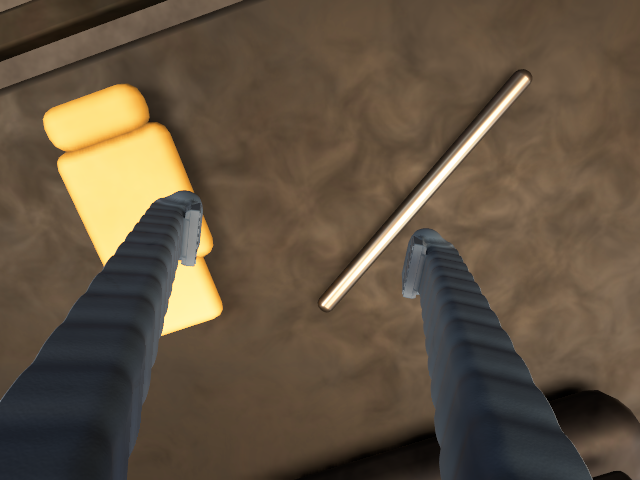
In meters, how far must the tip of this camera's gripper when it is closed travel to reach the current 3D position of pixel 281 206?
0.193

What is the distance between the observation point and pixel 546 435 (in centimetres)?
9.1

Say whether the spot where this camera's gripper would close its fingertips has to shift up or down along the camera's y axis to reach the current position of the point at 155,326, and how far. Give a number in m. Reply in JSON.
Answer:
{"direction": "down", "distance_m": 0.027}

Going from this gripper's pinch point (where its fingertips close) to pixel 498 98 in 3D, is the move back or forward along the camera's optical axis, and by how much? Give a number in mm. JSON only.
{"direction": "forward", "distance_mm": 147}

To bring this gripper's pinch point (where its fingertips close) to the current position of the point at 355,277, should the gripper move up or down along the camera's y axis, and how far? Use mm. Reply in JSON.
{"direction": "down", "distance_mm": 43}

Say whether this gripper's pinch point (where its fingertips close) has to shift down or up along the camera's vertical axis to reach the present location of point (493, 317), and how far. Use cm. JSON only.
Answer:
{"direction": "down", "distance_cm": 2.9}

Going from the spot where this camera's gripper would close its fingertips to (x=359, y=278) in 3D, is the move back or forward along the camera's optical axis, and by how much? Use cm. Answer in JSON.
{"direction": "forward", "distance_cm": 18.9}

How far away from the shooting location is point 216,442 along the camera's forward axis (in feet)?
1.825

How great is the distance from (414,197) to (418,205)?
0.010 metres

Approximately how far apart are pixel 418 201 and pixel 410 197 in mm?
10

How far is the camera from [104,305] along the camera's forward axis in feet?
0.382

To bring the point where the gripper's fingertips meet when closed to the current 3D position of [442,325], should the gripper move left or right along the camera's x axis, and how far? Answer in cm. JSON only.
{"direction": "right", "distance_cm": 5.9}

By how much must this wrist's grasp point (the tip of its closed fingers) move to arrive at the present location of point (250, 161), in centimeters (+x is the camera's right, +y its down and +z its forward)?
(-7.0, -9.3, 17.3)

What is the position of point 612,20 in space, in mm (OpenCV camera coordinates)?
(324, -243, 453)

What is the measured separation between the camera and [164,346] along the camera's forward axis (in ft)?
1.717

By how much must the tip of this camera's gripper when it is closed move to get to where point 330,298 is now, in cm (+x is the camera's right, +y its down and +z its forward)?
(2.4, 6.9, 19.0)

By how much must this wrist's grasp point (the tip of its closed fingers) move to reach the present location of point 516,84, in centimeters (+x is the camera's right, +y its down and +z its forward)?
(22.5, -17.1, 14.2)

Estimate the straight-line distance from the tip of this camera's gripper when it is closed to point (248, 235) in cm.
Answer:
20.6

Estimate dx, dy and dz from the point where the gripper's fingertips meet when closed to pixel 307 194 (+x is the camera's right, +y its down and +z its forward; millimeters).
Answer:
(-4, -56, 183)

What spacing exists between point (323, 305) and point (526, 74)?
344 millimetres
